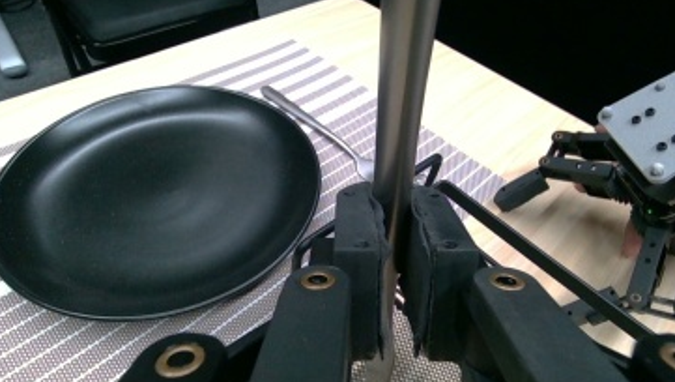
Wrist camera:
The estimated depth of the spot at pixel column 133, row 214 from the camera is 11.2 inches.
The spot at pixel column 352, row 75 appears at a camera distance of 16.8 inches.
The black plate at column 148, row 199 sits 11.6 inches from the camera.
Seen from the camera, the spot at pixel column 201, row 156 lies at a depth of 12.7 inches.
The 3D distance between the black plate at column 148, row 199 and the spot at pixel column 610, row 238 comes to 13.7 inches.
The distance from the camera to the spot at pixel column 113, row 326 is 9.4 inches.
